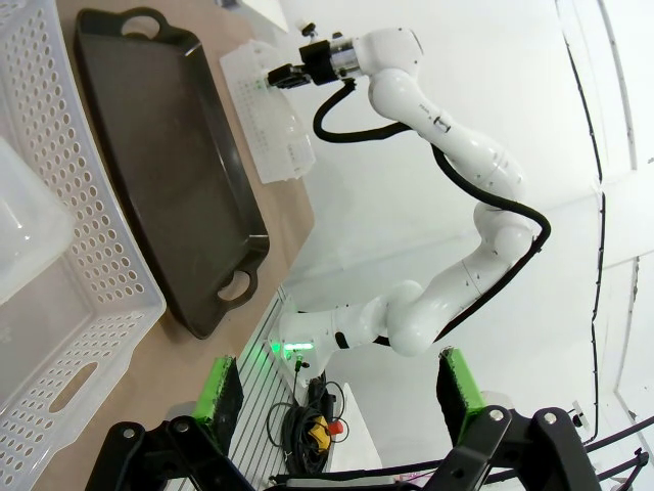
Question: What is the Euclidean distance between the point at <635, 222> and the point at <234, 350> in m?
Answer: 1.98

Question: Give me the range from the camera to the point at <193, 79>. I need it in m.
Answer: 0.51

Question: Let me know the depth of the point at <399, 380>. I need it in m.
Answer: 1.98

Question: From the camera, how far is the point at <234, 350> in m?
Answer: 0.49

